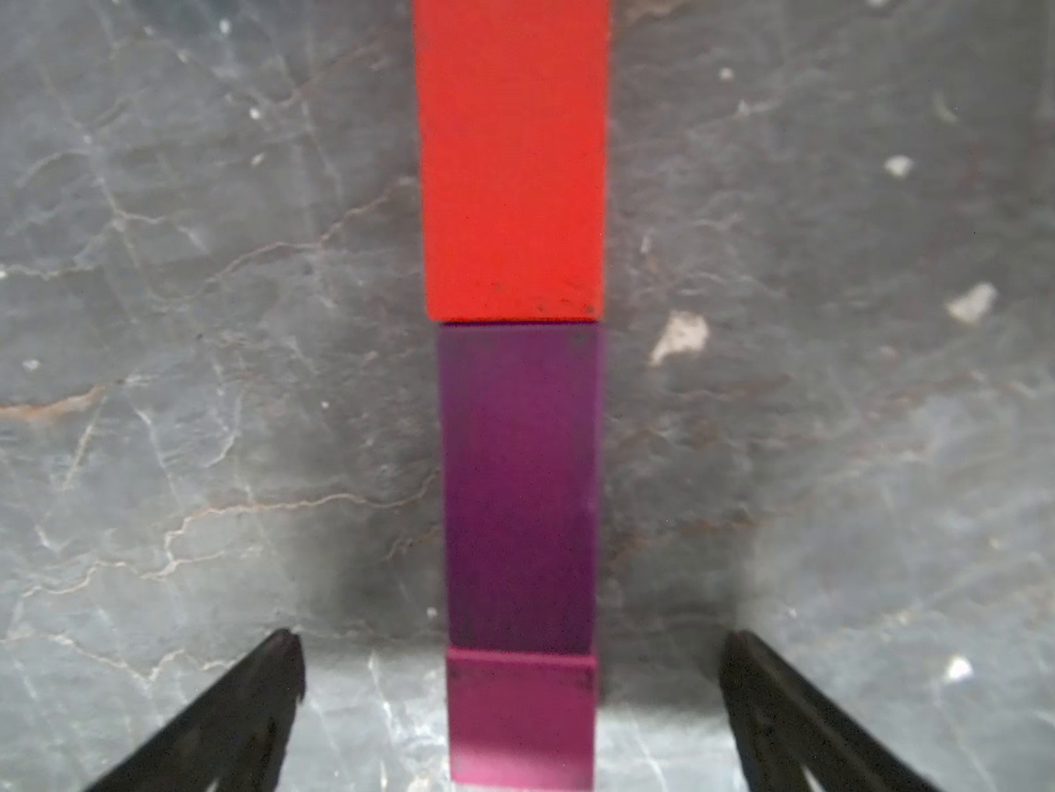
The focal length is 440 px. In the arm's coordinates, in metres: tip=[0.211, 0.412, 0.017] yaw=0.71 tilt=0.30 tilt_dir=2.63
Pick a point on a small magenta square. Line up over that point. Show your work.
Small magenta square: pixel (521, 713)
Spot straight below the gripper: (526, 650)
Gap right in the picture ≈ 0.000 m
Gap up in the picture ≈ -0.006 m
Picture right, in the arm's axes = (cos(yaw), sin(yaw)) = (cos(0.71), sin(0.71)) = (0.758, 0.652)
Picture up, in the arm's axes = (-sin(yaw), cos(yaw)) = (-0.652, 0.758)
Move = gap right × picture right + gap up × picture up = 0.000 × (0.758, 0.652) + (-0.006) × (-0.652, 0.758) = (0.004, -0.005) m
Goal = tip + move = (0.211, 0.412) + (0.004, -0.005) = (0.215, 0.407) m
Distance to move = √(0.004² + (-0.005)²) = 0.006 m
Lined up already (within 0.02 m)? 0.006 < 0.02, so yes
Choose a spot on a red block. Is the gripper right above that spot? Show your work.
Red block: pixel (513, 157)
Spot straight below the gripper: (526, 650)
Gap right in the picture ≈ -0.001 m
Gap up in the picture ≈ 0.088 m
Picture right, in the arm's axes = (cos(yaw), sin(yaw)) = (cos(0.71), sin(0.71)) = (0.758, 0.652)
Picture up, in the arm's axes = (-sin(yaw), cos(yaw)) = (-0.652, 0.758)
Move = gap right × picture right + gap up × picture up = -0.001 × (0.758, 0.652) + 0.088 × (-0.652, 0.758) = (-0.058, 0.066) m
Goal = tip + move = (0.211, 0.412) + (-0.058, 0.066) = (0.153, 0.478) m
Distance to move = √((-0.058)² + 0.066²) = 0.088 m
Lined up (within 0.02 m)? 0.088 ≥ 0.02, so no
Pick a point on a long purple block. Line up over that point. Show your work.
Long purple block: pixel (519, 487)
Spot straight below the gripper: (526, 650)
Gap right in the picture ≈ 0.000 m
Gap up in the picture ≈ 0.038 m
Picture right, in the arm's axes = (cos(yaw), sin(yaw)) = (cos(0.71), sin(0.71)) = (0.758, 0.652)
Picture up, in the arm's axes = (-sin(yaw), cos(yaw)) = (-0.652, 0.758)
Move = gap right × picture right + gap up × picture up = 0.000 × (0.758, 0.652) + 0.038 × (-0.652, 0.758) = (-0.025, 0.029) m
Goal = tip + move = (0.211, 0.412) + (-0.025, 0.029) = (0.186, 0.441) m
Distance to move = √((-0.025)² + 0.029²) = 0.038 m
Lined up already (within 0.02 m)? 0.038 ≥ 0.02, so no
